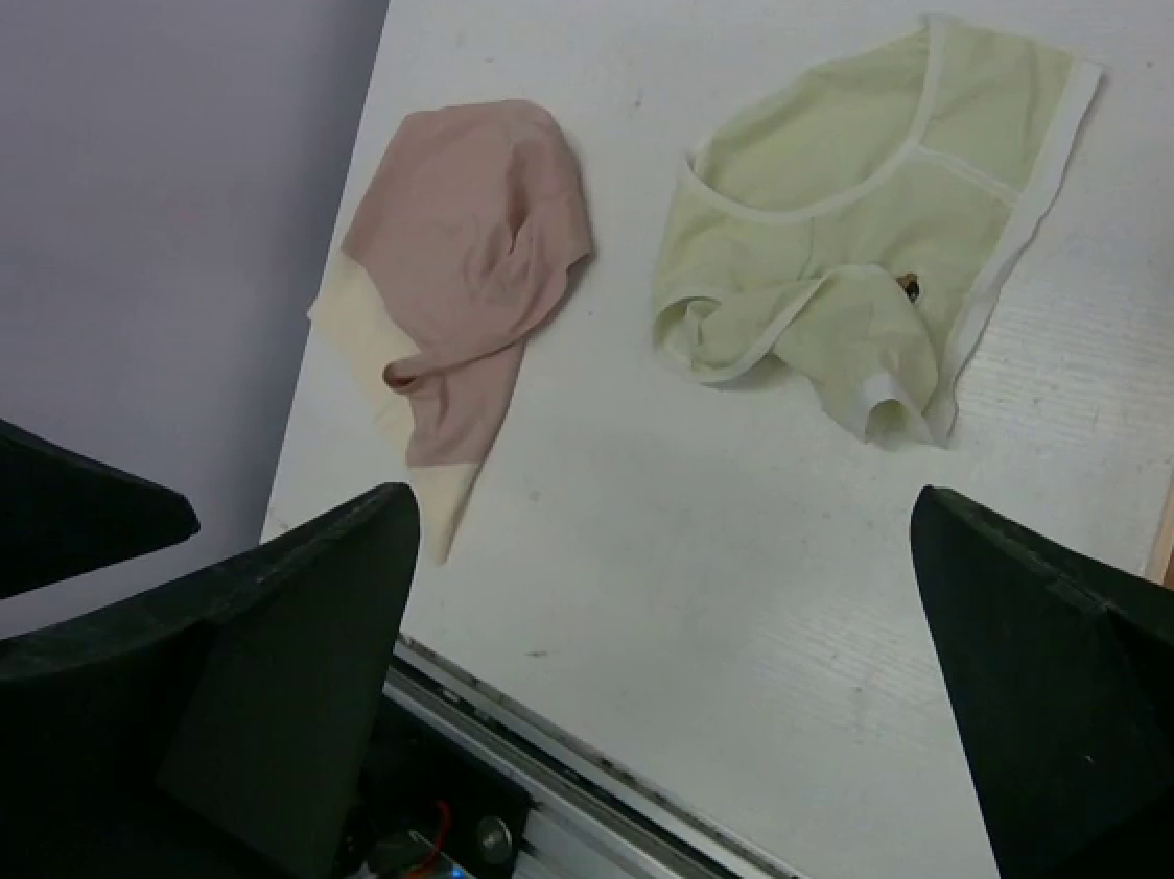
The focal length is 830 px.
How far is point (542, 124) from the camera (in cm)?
58.7
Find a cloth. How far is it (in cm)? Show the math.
Position in the image: (851, 222)
Edges: (798, 371), (932, 17)
Size in the image = √((932 − 798)² + (371 − 17)²) = 379 px
True size ≈ 20.9 cm
Depth = focal length × true size ÷ size in the image = 830 × 20.9 ÷ 379 = 45.8 cm
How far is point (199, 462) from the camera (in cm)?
70.8
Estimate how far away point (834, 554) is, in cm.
45.5
